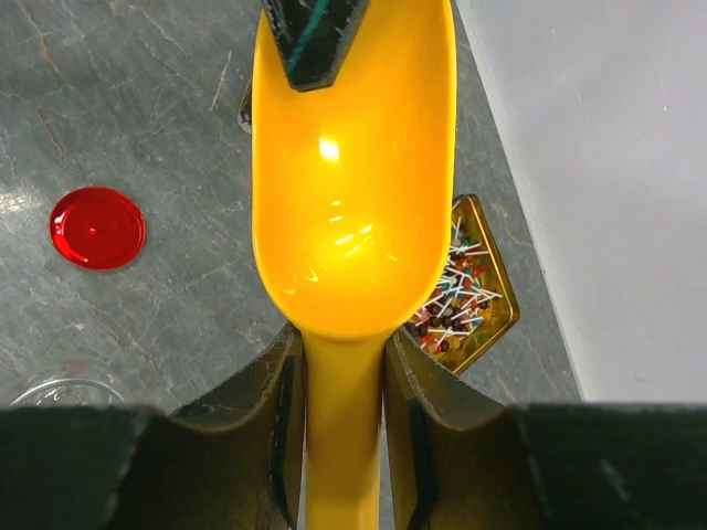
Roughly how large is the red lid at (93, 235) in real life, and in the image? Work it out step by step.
Actual span ~ 6.3 cm
Edge pixels: (79, 264), (116, 191)
Span in the image = sqrt((116 - 79)**2 + (264 - 191)**2) = 82 px
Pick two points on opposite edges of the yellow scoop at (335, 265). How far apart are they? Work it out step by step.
Actual span ~ 5.4 cm
Edge pixels: (257, 265), (442, 265)
Span in the image = 442 - 257 = 185 px
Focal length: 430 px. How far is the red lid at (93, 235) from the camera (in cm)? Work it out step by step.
Distance from the camera = focal length * actual span / span in the image = 430 * 6.3 / 82 = 33.0 cm
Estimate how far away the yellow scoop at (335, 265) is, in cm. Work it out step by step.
Distance from the camera = focal length * actual span / span in the image = 430 * 5.4 / 185 = 12.6 cm
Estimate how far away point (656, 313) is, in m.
0.587
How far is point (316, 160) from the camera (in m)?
0.132
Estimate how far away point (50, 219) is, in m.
0.317
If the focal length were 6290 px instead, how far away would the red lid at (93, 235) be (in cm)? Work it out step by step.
Distance from the camera = focal length * actual span / span in the image = 6290 * 6.3 / 82 = 483.3 cm
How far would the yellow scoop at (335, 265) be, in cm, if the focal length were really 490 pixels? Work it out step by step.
Distance from the camera = focal length * actual span / span in the image = 490 * 5.4 / 185 = 14.3 cm
